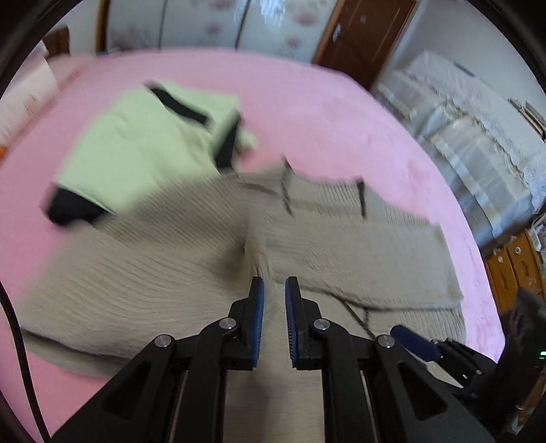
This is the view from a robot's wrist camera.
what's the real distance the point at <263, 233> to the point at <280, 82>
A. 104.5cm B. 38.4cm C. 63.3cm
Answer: C
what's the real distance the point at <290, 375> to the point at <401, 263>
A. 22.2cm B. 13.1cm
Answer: A
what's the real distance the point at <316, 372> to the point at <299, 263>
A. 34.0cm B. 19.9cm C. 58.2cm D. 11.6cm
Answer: D
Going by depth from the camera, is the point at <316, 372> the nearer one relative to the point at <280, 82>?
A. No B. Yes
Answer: B
